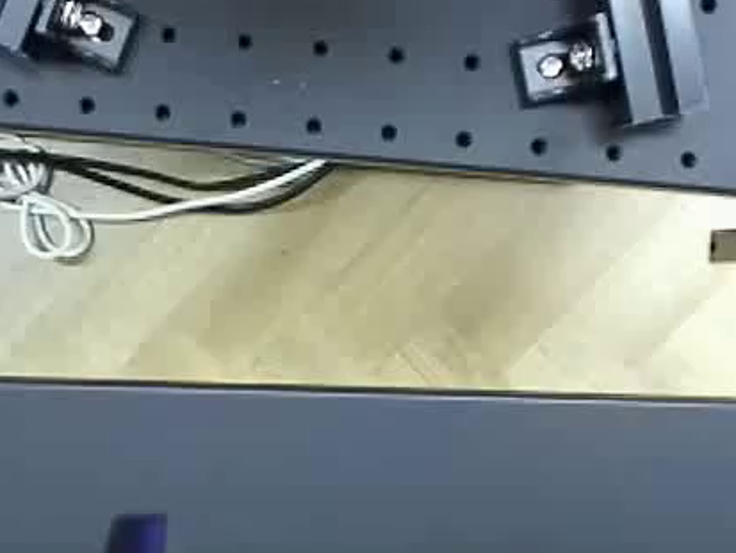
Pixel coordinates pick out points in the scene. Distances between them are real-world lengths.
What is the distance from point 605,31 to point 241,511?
0.24 meters

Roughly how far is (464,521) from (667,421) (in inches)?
3.73

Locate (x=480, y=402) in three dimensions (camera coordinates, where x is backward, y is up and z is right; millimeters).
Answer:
(-547, -53, 46)

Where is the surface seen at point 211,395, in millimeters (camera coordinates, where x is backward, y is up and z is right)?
(-538, -49, -65)

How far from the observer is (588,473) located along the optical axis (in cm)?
55.0

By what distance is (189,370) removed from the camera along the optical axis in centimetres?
136.0

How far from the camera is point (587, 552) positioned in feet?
1.80

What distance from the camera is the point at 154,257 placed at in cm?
135.4

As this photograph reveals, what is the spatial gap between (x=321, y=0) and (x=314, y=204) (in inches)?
31.87

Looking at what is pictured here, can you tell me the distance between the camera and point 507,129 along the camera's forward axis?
1.839 feet

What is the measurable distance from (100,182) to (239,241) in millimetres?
154

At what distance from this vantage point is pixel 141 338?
1355mm

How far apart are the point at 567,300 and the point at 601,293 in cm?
3.6

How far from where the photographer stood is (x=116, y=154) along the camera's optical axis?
1.32m

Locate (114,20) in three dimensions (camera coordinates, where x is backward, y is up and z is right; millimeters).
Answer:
(-545, 104, -104)

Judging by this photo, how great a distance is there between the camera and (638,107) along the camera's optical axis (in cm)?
54.2

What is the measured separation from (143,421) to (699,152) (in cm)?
25.7

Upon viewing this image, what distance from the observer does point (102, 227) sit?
134.9 cm
